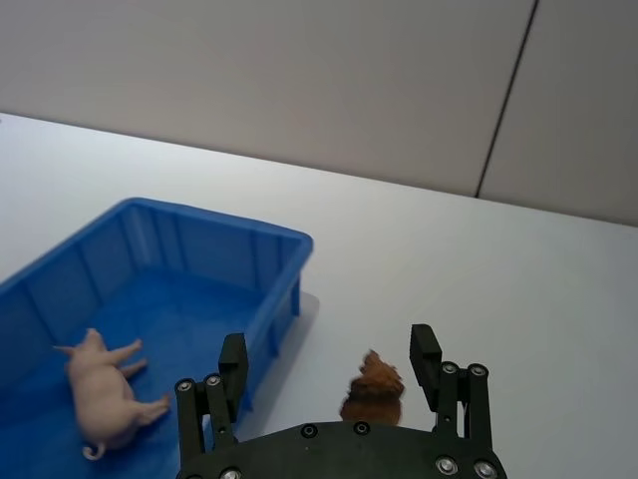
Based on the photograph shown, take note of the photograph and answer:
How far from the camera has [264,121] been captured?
1.838 ft

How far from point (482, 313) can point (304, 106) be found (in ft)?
1.139

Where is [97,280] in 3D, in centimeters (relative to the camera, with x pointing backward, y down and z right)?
(-32.3, 3.4, -18.3)

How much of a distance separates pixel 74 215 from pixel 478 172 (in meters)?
0.496

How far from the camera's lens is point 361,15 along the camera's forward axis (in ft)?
1.467

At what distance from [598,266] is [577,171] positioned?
0.124m

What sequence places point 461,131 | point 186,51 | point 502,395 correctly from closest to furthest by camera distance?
point 502,395, point 461,131, point 186,51

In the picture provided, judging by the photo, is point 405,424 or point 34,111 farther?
point 34,111

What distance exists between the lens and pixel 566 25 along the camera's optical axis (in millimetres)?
392

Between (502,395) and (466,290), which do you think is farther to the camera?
(466,290)

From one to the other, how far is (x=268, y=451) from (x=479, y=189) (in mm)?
487

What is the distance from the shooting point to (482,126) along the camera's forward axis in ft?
1.548

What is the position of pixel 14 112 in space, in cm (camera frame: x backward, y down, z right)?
(-69.2, -22.7, -53.9)

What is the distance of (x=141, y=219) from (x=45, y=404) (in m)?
0.159

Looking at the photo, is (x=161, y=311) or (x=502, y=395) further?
(x=161, y=311)

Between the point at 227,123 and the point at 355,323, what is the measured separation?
38.1 cm

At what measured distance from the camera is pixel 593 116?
1.400 ft

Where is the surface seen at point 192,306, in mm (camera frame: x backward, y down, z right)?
(-340, 58, -108)

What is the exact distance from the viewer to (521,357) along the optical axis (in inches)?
12.40

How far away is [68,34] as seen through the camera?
0.570 meters

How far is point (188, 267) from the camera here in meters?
0.366

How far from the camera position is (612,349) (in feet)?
1.062

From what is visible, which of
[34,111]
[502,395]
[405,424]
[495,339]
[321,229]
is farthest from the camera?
[34,111]
